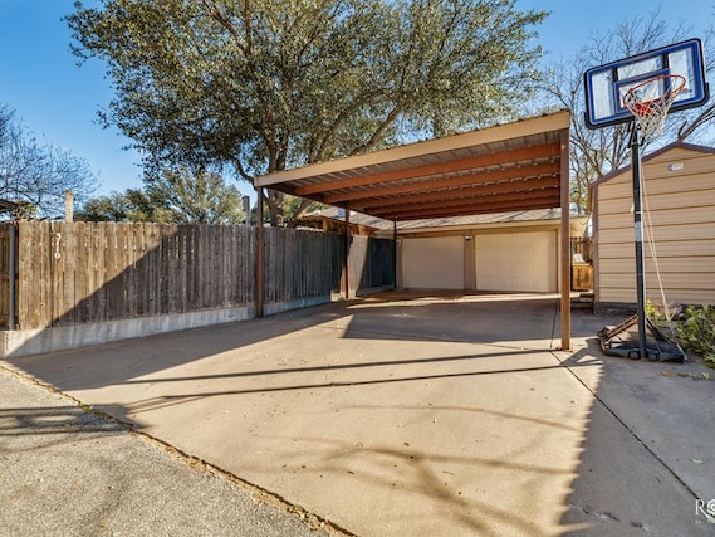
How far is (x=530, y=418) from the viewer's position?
2.58 metres

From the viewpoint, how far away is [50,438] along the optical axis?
2.41m

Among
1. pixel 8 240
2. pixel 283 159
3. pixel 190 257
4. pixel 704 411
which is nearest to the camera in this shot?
pixel 704 411

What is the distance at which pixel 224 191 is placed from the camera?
20.9 meters

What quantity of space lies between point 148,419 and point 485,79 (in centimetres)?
917

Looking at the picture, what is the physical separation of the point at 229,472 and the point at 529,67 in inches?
409

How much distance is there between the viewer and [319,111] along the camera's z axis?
8.10 meters

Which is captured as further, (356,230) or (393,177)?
(356,230)

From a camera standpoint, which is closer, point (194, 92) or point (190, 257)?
point (190, 257)

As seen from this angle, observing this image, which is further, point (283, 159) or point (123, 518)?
point (283, 159)

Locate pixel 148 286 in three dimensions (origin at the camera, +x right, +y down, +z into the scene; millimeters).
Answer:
(-3385, 286, 5665)

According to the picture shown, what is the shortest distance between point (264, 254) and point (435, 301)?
4.87 meters

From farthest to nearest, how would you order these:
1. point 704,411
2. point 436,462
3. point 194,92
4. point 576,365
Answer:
point 194,92 > point 576,365 > point 704,411 > point 436,462

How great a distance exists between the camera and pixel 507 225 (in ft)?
37.3

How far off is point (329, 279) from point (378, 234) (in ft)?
15.8

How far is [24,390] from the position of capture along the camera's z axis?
11.0 feet

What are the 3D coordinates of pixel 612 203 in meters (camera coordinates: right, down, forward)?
(5.21, -1.33, 7.03)

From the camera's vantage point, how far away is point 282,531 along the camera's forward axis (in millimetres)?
1525

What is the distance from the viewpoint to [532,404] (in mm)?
2832

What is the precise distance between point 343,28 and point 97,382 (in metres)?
8.20

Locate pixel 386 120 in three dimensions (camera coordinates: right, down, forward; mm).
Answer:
(792, -4046, 9462)

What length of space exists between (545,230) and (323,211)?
11.3 m

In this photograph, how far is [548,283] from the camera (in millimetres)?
11456
